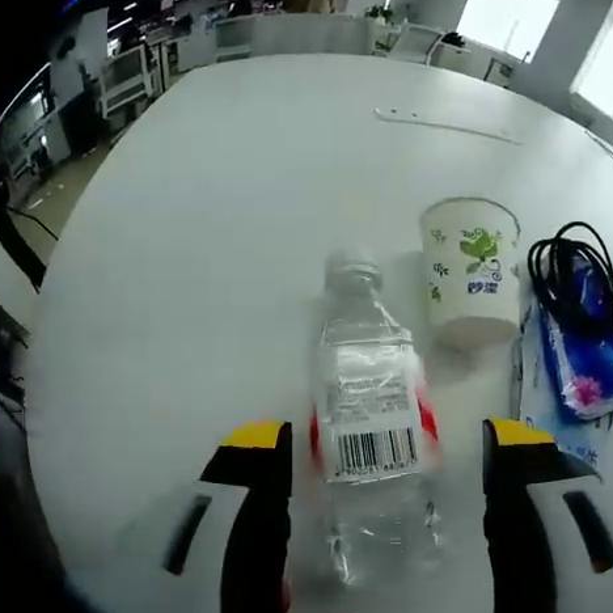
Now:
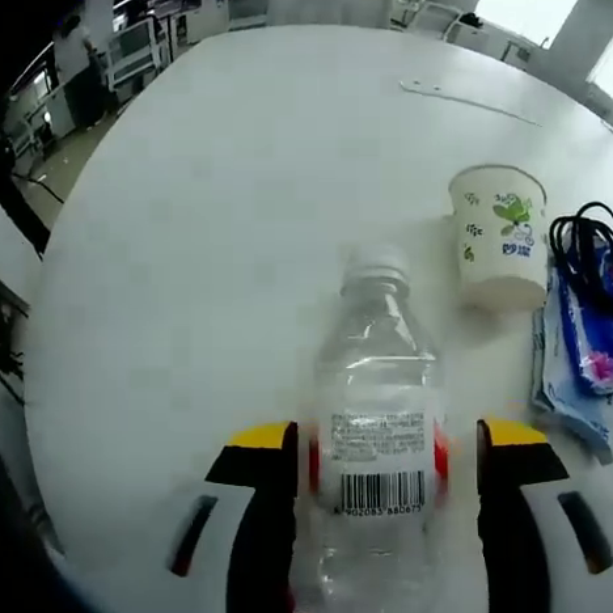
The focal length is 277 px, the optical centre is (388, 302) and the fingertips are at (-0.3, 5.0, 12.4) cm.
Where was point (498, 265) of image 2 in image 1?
[464, 305]
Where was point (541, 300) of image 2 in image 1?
[517, 332]
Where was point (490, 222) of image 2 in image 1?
[456, 259]
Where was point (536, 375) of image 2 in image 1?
[514, 409]
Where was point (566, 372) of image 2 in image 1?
[547, 403]
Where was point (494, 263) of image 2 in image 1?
[460, 303]
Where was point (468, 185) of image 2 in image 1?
[435, 221]
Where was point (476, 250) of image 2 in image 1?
[442, 290]
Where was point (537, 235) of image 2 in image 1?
[507, 268]
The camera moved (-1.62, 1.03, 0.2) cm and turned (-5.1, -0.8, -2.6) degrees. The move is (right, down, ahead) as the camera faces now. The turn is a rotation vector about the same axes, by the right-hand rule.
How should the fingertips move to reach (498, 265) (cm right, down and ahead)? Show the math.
In image 1: (464, 305)
Lens distortion: too large to triangulate
Estimated depth ≈ 13.5 cm
Right of the camera ≈ 5.7 cm
Down from the camera ≈ -1.9 cm
From the fingertips = (right, down, depth) - fingertips = (5.7, -1.9, 13.5) - (-0.3, 5.0, 12.4) = (6.0, -6.9, 1.1) cm
Is that point where the fingertips would close? no
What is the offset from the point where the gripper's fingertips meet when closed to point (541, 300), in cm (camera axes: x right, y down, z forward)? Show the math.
In image 1: (517, 332)
Lens distortion: too large to triangulate
Estimated depth ≈ 14.8 cm
Right of the camera ≈ 9.2 cm
Down from the camera ≈ -0.1 cm
From the fingertips = (right, down, depth) - fingertips = (9.2, -0.1, 14.8) - (-0.3, 5.0, 12.4) = (9.5, -5.1, 2.4) cm
Is that point where the fingertips would close? no
